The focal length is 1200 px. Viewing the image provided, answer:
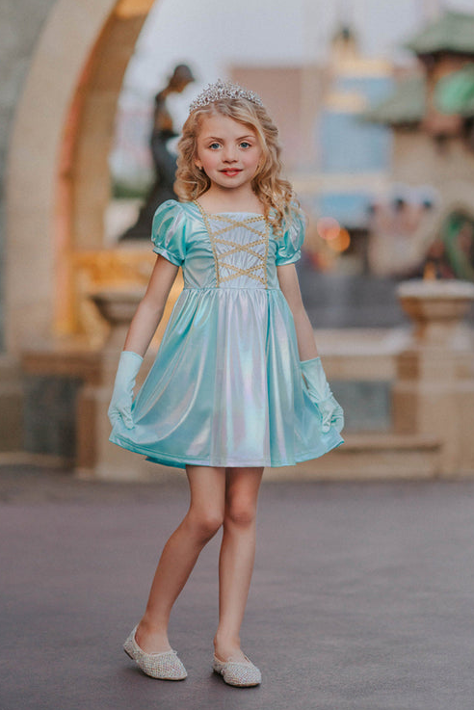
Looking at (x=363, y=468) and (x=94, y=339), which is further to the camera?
(x=94, y=339)

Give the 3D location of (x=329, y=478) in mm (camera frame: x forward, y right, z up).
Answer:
(7721, 593, -795)

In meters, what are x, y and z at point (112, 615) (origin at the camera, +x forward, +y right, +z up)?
(4.20, -0.44, -0.91)

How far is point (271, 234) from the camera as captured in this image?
3.55 meters

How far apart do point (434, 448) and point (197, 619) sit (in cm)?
404

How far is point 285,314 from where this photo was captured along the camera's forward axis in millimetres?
3516

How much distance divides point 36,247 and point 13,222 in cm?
25

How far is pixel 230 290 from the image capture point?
3452 millimetres

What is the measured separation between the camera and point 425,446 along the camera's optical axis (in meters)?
7.87

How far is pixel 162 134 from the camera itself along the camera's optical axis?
32.4 feet

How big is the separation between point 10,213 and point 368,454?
314 centimetres

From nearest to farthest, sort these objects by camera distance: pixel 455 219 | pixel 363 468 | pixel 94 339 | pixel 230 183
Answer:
1. pixel 230 183
2. pixel 363 468
3. pixel 94 339
4. pixel 455 219

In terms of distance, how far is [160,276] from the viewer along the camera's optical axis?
3.49m

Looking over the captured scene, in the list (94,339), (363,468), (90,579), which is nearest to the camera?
(90,579)

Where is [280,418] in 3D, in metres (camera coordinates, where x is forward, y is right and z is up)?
(3.43, 0.13, -0.18)

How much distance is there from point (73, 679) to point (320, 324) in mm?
21737

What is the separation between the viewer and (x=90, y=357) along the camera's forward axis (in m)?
7.95

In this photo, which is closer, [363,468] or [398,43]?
[363,468]

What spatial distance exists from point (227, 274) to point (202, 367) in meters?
0.29

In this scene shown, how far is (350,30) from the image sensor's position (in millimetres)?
47718

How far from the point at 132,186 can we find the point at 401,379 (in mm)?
19507

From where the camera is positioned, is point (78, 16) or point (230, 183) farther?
point (78, 16)

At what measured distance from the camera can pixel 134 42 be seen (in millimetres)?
10588
